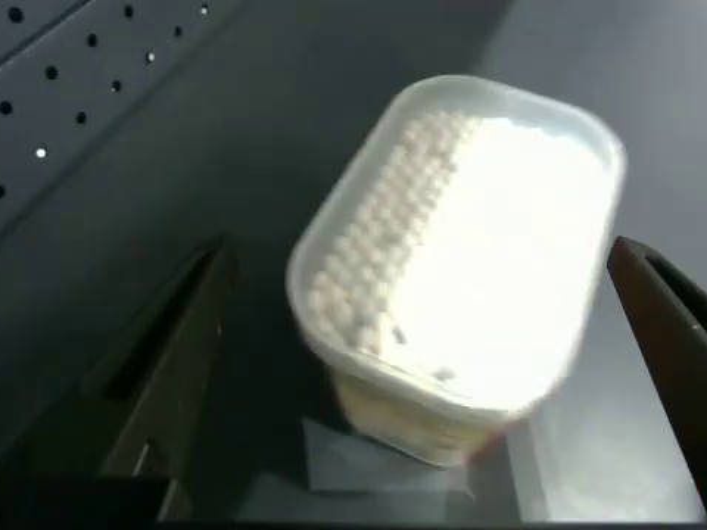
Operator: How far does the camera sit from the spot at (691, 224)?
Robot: approximately 7.6 inches
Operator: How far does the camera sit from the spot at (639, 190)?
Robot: approximately 7.9 inches
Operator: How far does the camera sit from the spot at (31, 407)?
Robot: approximately 7.4 inches
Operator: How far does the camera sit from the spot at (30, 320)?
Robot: approximately 8.2 inches
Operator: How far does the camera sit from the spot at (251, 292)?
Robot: approximately 8.0 inches
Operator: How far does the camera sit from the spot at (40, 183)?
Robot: approximately 9.5 inches
